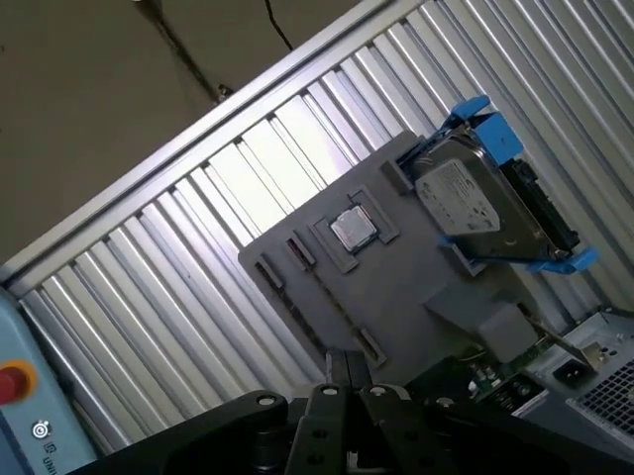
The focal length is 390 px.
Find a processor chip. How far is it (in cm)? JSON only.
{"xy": [353, 228], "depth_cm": 35.8}
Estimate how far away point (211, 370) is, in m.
0.377
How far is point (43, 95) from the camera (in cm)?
108.0
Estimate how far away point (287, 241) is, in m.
0.347
